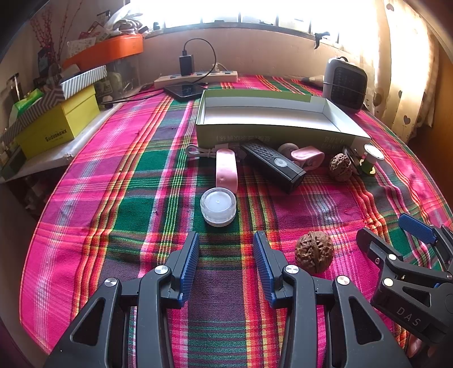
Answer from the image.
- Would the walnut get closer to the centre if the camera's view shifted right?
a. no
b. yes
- b
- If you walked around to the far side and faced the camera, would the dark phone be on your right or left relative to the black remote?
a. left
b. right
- b
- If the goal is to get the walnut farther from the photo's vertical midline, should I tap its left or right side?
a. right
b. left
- b
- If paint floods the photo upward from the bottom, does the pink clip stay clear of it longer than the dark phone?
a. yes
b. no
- b
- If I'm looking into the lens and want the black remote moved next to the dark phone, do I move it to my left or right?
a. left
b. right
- b
